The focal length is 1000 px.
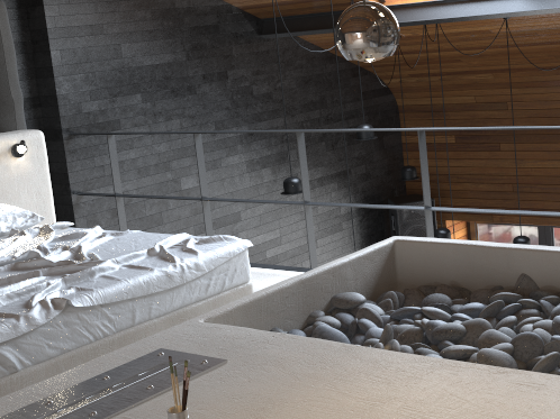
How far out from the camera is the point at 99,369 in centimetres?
318

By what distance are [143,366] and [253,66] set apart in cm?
660

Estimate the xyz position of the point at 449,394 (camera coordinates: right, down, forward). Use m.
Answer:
(0.45, 0.49, 2.63)

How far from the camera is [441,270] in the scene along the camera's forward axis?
4364 mm

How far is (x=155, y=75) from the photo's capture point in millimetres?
8541

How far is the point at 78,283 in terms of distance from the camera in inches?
162

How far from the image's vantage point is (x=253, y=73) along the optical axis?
946 cm

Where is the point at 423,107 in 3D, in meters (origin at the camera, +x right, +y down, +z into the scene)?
(1.61, -1.15, 11.11)

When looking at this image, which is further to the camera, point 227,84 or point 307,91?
point 307,91

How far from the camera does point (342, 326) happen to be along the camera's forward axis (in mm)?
3977

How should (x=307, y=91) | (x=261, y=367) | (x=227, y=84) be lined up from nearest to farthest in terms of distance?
(x=261, y=367) < (x=227, y=84) < (x=307, y=91)

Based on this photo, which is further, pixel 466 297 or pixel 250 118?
pixel 250 118

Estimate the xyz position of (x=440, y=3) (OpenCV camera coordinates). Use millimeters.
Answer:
(1342, -1724, 8246)

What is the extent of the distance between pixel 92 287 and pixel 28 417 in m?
1.25

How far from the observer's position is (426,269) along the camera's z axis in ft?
14.5

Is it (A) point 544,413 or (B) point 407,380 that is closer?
(A) point 544,413

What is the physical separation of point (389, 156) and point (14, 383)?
7956mm

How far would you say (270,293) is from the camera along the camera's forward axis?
3861 mm

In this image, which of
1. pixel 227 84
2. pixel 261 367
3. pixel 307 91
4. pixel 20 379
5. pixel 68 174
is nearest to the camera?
pixel 261 367

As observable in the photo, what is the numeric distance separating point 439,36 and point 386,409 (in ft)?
23.2

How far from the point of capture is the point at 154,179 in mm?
8579

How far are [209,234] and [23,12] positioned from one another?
2324 mm

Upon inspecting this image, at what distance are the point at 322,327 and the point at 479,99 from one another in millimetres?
7259
